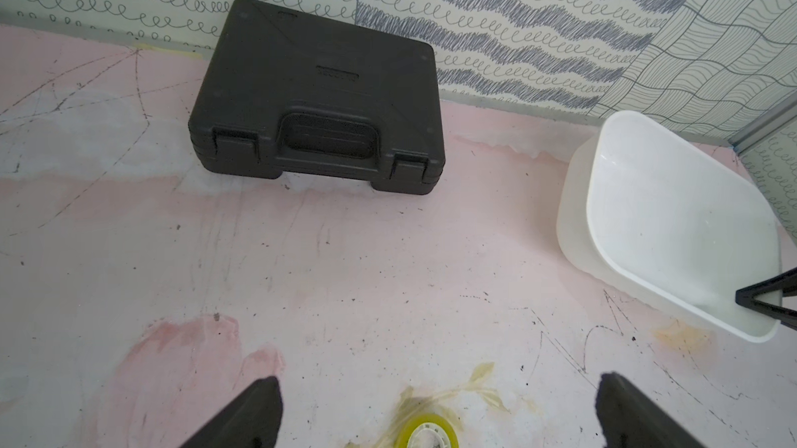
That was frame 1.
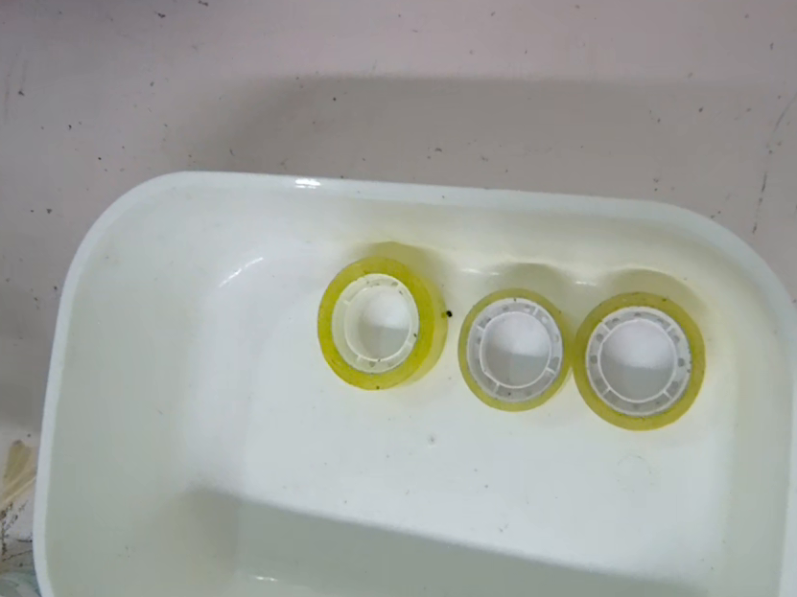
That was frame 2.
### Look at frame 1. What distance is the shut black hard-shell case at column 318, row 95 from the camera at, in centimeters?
33.4

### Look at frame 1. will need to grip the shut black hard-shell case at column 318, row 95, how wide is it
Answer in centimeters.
22.6

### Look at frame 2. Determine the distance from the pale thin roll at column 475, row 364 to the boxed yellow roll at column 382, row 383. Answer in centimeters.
3.6

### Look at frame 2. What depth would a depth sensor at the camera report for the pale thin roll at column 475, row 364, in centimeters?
24.7

